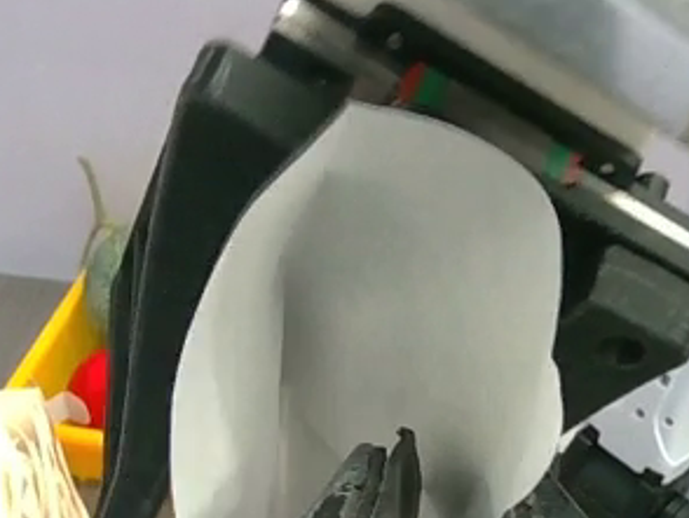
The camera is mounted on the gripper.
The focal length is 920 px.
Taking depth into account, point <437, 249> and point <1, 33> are 73 centimetres apart.
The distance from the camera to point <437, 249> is 14 centimetres.
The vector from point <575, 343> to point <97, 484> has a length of 61 centimetres.
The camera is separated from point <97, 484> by 69 centimetres.
